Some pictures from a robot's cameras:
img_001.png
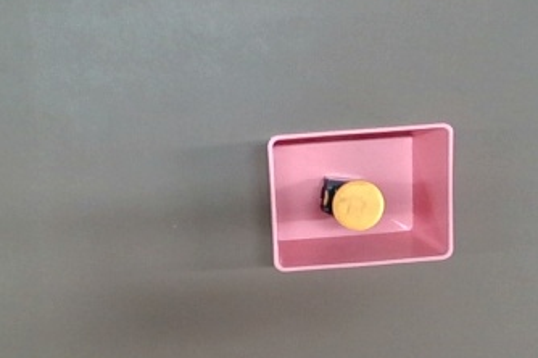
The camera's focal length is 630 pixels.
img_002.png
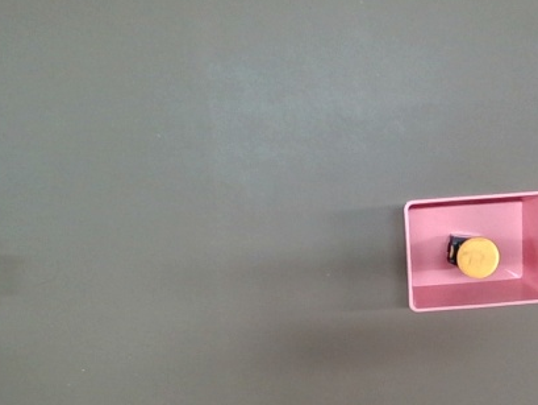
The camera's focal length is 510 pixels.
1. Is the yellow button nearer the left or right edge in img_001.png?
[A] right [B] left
A
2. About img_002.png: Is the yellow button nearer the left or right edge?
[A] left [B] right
B
